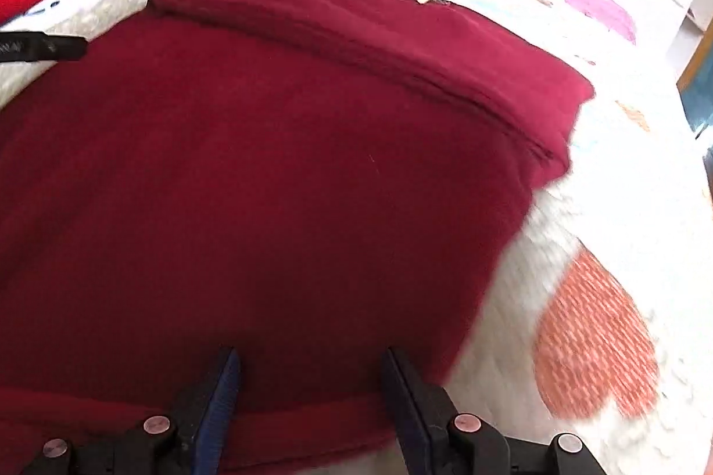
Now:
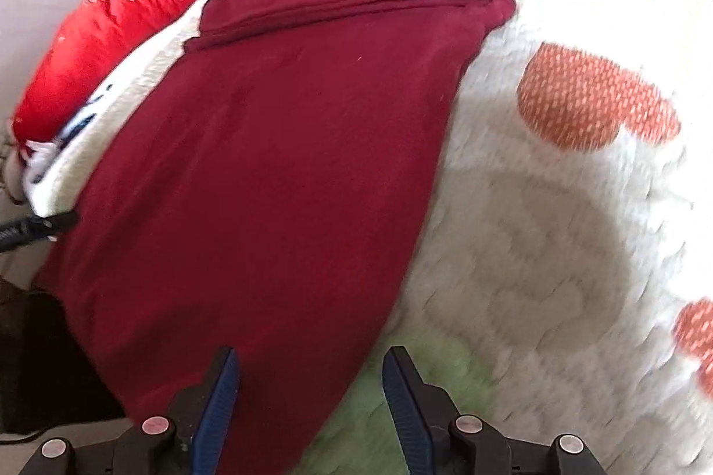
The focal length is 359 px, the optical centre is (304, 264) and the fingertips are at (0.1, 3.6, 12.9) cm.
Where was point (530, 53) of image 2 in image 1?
[565, 255]
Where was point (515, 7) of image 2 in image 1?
[563, 169]
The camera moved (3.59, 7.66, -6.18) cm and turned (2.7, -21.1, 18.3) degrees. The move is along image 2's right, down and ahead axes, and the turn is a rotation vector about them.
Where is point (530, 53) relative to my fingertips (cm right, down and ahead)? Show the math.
Match in image 1: (565, 255)
Lens distortion: noticeable, but triangulation still works here
Corrected for the turn = (565, 255) rotated by (-2.7, 21.1, -18.3) degrees = (827, 125)
Parallax in x = 827 - 530 = 297 px
Pixels from centre = 827 - 304 = 523 px
Depth = (focal length × move right - pixels from centre × move ahead) / parallax = (359 × 3.59 - 523 × (-6.18)) / 297 = (1288.81 - (-3232.14)) / 297 = 4520.95 / 297 = 15.2 cm
Right of the camera ≈ 13.3 cm
Down from the camera ≈ -12.4 cm
From the fingertips = (right, down, depth) - fingertips = (13.3, -12.4, 15.2) - (0.1, 3.6, 12.9) = (13.2, -16.0, 2.3) cm
If I closed now, would that point be between the fingertips? no
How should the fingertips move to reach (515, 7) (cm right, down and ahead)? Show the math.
Match in image 1: (563, 169)
Lens distortion: noticeable, but triangulation still works here
Corrected for the turn = (563, 169) rotated by (-2.7, 21.1, -18.3) degrees = (769, 16)
Parallax in x = 769 - 515 = 254 px
Pixels from centre = 769 - 304 = 465 px
Depth = (focal length × move right - pixels from centre × move ahead) / parallax = (359 × 3.59 - 465 × (-6.18)) / 254 = (1288.81 - (-2873.7)) / 254 = 4162.51 / 254 = 16.4 cm
Right of the camera ≈ 14.3 cm
Down from the camera ≈ -17.4 cm
From the fingertips = (right, down, depth) - fingertips = (14.3, -17.4, 16.4) - (0.1, 3.6, 12.9) = (14.2, -21.0, 3.5) cm
If I closed now, would that point be between the fingertips? no
